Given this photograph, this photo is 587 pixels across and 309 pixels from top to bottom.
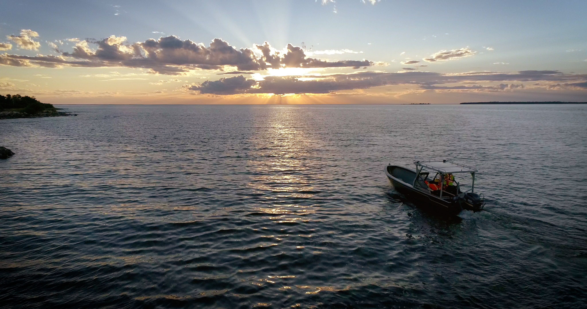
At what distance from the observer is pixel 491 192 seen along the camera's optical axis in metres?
25.9

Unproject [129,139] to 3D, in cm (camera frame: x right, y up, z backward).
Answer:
(-3430, 322, -6112)

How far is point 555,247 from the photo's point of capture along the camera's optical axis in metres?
16.1

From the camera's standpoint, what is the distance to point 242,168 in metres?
35.4

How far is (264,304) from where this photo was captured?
11.3 meters

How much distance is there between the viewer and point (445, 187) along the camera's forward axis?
74.1 ft

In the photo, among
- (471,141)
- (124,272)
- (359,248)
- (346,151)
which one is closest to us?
(124,272)

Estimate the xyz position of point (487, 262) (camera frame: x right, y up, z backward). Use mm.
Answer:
(9761, -5460, -14742)

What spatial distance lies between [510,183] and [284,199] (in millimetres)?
22284

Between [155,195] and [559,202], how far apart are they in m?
32.4

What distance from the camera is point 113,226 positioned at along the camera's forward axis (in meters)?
18.1

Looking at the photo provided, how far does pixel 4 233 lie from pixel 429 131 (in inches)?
3261

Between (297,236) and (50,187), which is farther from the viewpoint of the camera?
(50,187)

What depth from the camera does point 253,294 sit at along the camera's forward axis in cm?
1184

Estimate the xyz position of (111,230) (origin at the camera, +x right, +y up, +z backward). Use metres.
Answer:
(-10.93, -4.58, -17.52)

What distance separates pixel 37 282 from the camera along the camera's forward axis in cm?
1245

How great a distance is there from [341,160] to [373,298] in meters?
29.5

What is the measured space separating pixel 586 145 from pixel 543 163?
23.8 metres

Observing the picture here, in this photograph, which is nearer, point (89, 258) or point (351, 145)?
point (89, 258)

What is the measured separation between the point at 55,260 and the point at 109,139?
53045mm

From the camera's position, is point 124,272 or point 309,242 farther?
point 309,242

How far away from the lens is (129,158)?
39.8 m

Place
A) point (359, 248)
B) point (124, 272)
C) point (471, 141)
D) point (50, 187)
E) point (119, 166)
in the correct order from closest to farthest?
point (124, 272) < point (359, 248) < point (50, 187) < point (119, 166) < point (471, 141)
